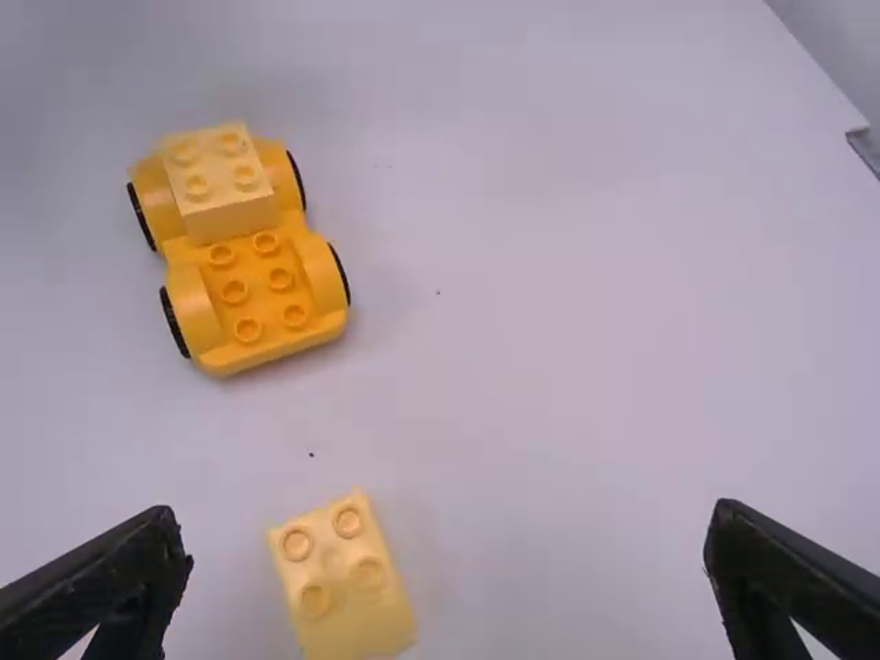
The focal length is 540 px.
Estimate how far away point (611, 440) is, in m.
0.212
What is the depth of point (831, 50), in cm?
37.9
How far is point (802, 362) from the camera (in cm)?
24.7
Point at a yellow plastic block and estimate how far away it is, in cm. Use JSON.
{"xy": [344, 585], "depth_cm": 15.3}
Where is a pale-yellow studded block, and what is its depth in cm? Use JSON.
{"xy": [224, 195], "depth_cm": 18.2}
